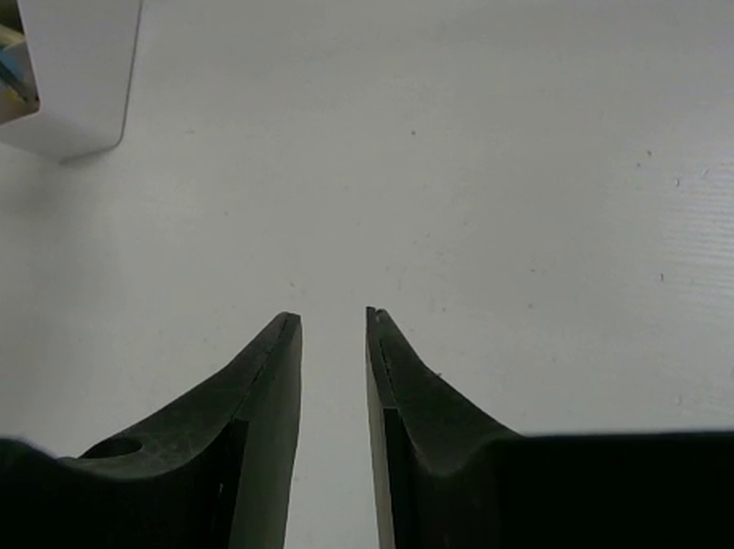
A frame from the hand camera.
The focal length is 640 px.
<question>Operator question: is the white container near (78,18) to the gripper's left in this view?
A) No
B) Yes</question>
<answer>B</answer>
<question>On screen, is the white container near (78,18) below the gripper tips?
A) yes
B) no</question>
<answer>B</answer>
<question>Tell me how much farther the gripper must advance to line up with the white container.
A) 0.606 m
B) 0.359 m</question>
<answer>B</answer>
